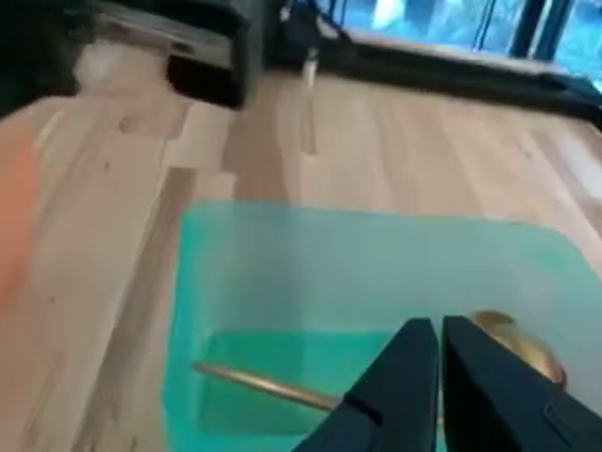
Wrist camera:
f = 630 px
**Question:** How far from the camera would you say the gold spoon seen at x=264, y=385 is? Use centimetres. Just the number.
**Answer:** 26.0

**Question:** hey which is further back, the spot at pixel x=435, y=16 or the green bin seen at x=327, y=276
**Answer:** spot at pixel x=435, y=16

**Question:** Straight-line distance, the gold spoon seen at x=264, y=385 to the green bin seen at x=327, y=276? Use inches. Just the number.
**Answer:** 2.6

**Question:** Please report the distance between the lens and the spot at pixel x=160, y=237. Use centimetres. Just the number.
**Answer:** 36.6

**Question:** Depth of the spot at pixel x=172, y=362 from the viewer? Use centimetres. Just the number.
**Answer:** 19.9

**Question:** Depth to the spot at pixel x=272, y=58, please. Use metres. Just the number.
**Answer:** 0.622

